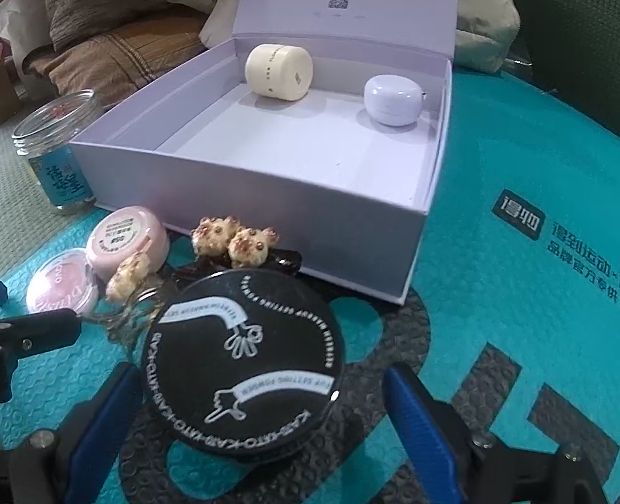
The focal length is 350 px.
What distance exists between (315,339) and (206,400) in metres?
0.04

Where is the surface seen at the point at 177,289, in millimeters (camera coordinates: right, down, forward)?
(-51, 14, 129)

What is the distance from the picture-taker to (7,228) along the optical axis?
0.22 meters

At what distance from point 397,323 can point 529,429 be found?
86 millimetres

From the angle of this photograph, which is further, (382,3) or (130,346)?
(382,3)

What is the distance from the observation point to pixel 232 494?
11.2cm

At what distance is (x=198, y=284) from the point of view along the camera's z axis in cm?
11.7

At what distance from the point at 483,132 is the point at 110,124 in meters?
0.31

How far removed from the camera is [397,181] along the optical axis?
223 millimetres

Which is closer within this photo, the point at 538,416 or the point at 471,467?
the point at 471,467

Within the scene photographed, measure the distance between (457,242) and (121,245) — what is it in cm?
18.9

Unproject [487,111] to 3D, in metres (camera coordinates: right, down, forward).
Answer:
(0.184, -0.142, 0.305)

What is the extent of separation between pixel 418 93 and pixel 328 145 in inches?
3.38

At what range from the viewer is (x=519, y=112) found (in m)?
0.31

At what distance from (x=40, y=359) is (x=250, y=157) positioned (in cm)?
19.2

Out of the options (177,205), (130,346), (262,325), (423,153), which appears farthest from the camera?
(423,153)

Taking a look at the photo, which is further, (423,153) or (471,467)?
(423,153)

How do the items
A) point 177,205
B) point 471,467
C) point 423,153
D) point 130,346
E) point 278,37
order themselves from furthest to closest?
point 278,37
point 423,153
point 177,205
point 130,346
point 471,467

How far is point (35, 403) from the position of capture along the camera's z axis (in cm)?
12.6

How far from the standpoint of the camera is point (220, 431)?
0.09 metres

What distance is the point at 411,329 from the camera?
162 mm

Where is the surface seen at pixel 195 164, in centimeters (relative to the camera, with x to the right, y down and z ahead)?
(-5.2, -4.1, 15.3)

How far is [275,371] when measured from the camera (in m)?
0.10
